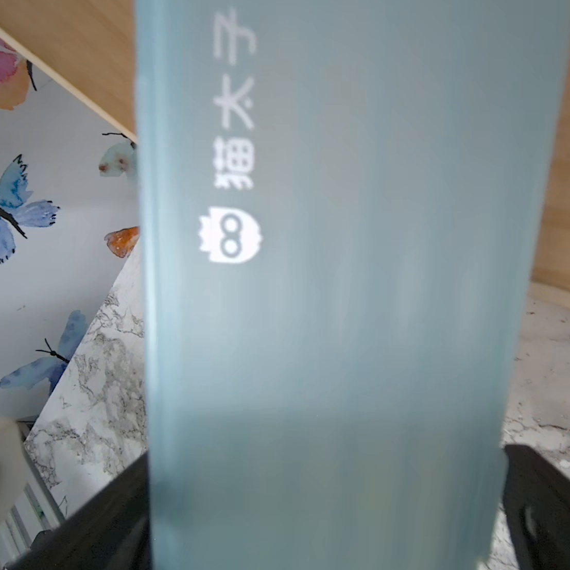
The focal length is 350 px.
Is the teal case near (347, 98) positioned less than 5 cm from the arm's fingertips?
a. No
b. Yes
a. No
